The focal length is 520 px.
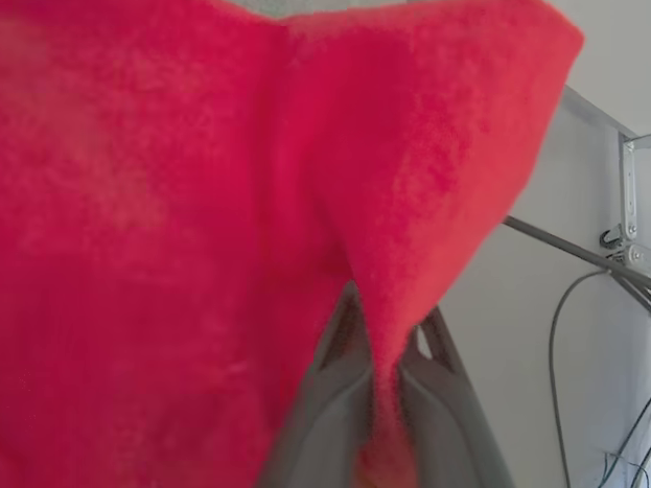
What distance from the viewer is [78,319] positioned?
0.516 ft

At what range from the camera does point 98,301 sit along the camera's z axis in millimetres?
158

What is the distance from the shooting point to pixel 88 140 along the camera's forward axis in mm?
147

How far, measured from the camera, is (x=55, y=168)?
0.149 m

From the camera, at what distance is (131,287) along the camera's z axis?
0.520ft

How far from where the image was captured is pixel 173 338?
0.529ft

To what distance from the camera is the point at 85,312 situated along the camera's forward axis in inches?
6.20

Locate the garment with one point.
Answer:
[25,191]

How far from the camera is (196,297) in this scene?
0.162 meters
